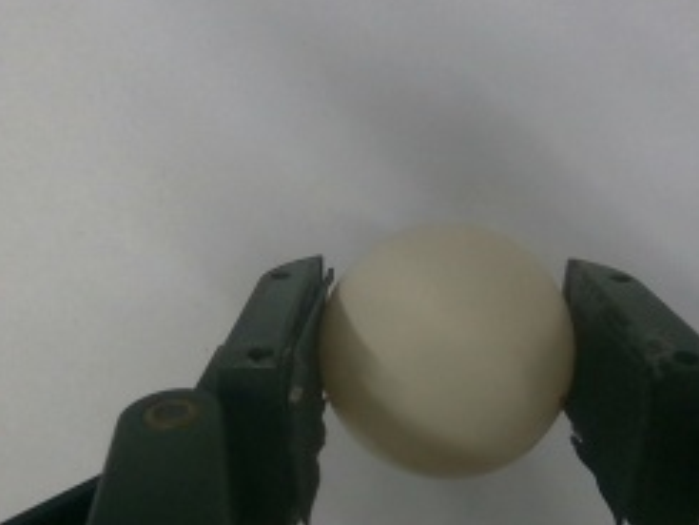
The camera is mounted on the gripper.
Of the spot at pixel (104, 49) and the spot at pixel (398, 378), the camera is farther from the spot at pixel (104, 49).
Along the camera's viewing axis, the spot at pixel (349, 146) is 156 mm out.
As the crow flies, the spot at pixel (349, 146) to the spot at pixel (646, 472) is 107 mm.
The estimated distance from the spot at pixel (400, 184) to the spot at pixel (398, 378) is 83 mm.
